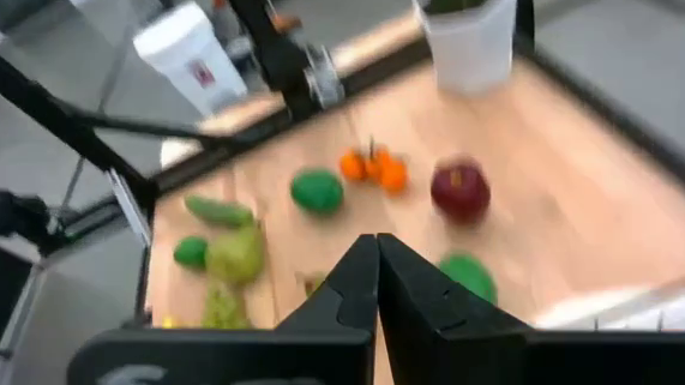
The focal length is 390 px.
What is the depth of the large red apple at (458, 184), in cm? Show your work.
Actual span ~ 7.4 cm
Opposite edges: (451, 163), (471, 223)
Apparent span = sqrt((471 - 451)**2 + (223 - 163)**2) = 63 px
Distance from the camera = focal length * actual span / apparent span = 390 * 7.4 / 63 = 45.8 cm
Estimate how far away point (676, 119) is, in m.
1.348
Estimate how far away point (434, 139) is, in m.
0.593
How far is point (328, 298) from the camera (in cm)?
6.8
